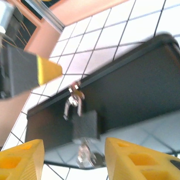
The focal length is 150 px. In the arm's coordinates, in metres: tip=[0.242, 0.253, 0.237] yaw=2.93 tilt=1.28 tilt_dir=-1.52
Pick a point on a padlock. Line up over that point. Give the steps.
Padlock: pixel (84, 125)
Where the gripper would land: (116, 164)
Gap right in the picture ≈ -0.021 m
Gap up in the picture ≈ 0.039 m
Picture right, in the arm's axes = (cos(yaw), sin(yaw)) = (cos(2.93), sin(2.93)) = (-0.978, 0.210)
Picture up, in the arm's axes = (-sin(yaw), cos(yaw)) = (-0.210, -0.978)
Move = gap right × picture right + gap up × picture up = -0.021 × (-0.978, 0.210) + 0.039 × (-0.210, -0.978) = (0.012, -0.043) m
Target = tip + move = (0.242, 0.253) + (0.012, -0.043) = (0.254, 0.210) m
Length of the move = √(0.012² + (-0.043)²) = 0.045 m
Lined up already (within 0.02 m)? 0.045 ≥ 0.02, so no
